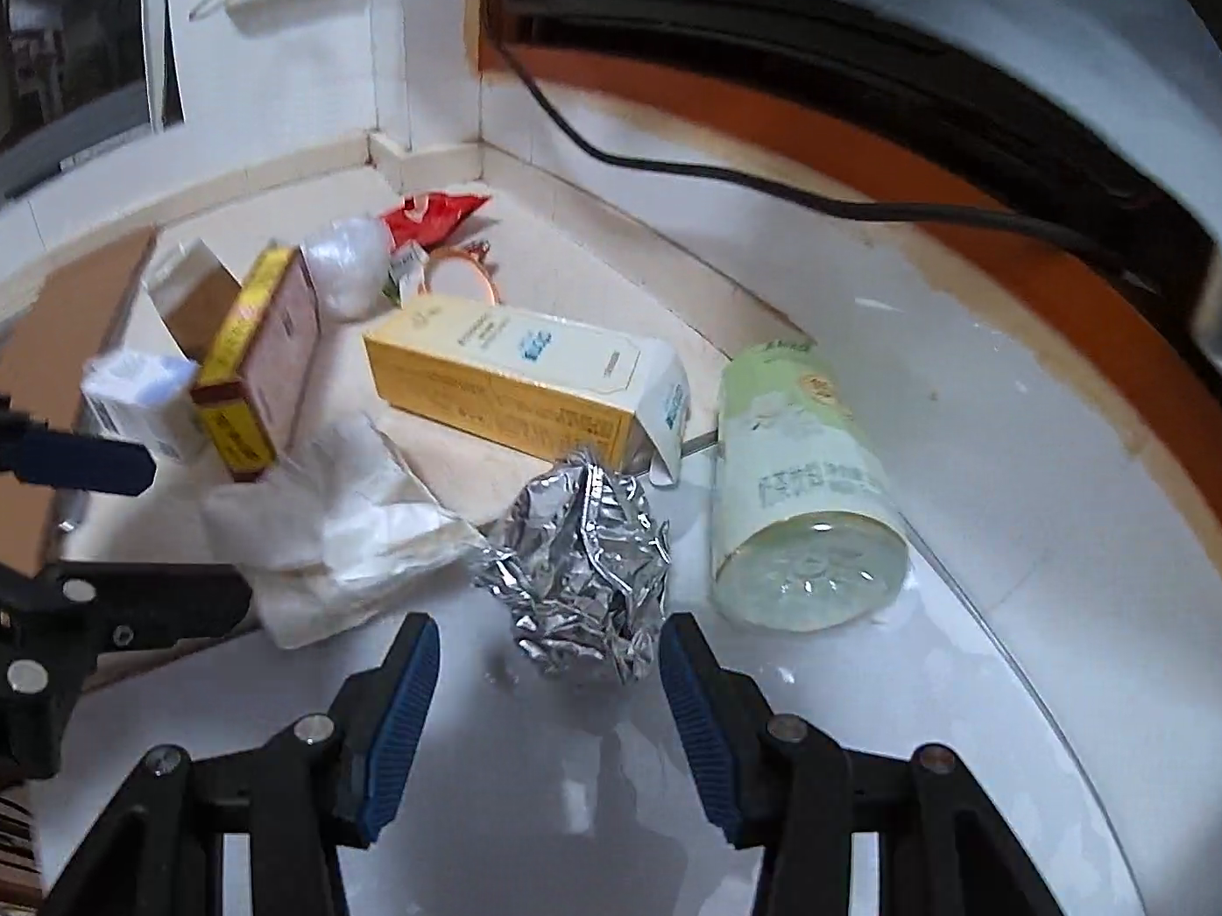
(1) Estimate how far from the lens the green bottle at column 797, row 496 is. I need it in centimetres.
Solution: 14.0 centimetres
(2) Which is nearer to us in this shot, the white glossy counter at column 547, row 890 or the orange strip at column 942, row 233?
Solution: the white glossy counter
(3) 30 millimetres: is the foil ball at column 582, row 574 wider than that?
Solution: yes
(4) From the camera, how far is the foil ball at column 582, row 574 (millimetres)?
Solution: 144 millimetres
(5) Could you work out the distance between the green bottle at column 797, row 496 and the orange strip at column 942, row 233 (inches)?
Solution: 4.9 inches
